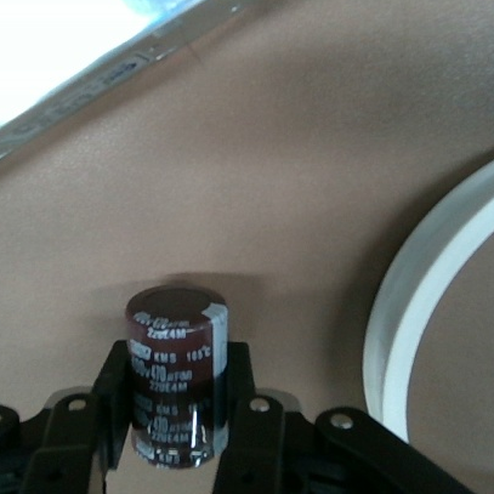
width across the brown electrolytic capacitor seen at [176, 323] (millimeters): 26
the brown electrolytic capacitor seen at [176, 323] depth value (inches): 5.0
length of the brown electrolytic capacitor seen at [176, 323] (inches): 2.0
